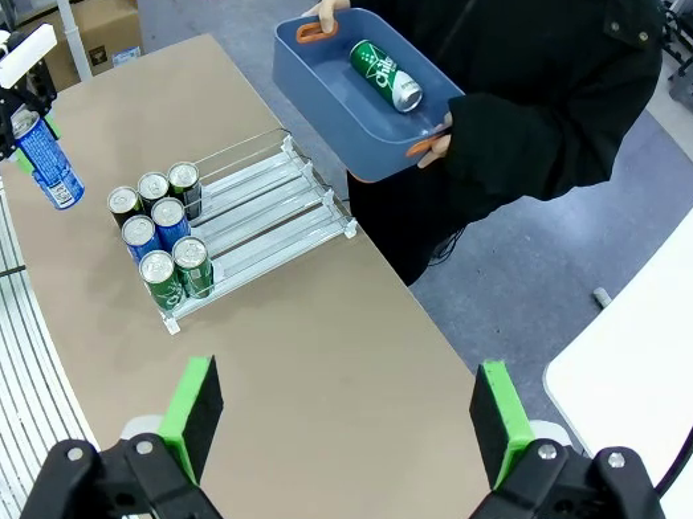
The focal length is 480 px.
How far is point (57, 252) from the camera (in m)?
0.784
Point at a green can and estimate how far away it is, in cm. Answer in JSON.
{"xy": [386, 74], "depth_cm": 71.7}
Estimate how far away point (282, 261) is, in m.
0.836
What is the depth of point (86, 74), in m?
1.903
